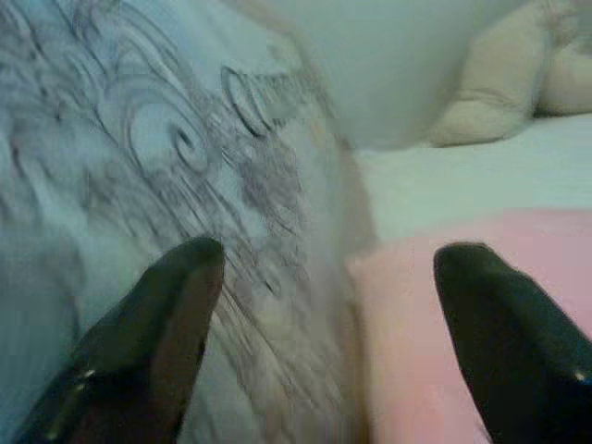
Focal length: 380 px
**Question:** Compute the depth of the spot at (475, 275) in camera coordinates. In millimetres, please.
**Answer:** 83 mm or so.

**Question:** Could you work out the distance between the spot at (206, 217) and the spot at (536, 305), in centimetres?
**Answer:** 12.3 cm or so.

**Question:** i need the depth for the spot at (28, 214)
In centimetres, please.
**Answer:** Roughly 8.3 cm.

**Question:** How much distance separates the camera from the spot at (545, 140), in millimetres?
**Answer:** Somewhere near 860 mm.

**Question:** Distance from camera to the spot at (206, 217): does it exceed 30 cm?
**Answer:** Nope.

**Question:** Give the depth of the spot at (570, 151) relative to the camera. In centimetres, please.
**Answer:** Its depth is about 79.6 cm.

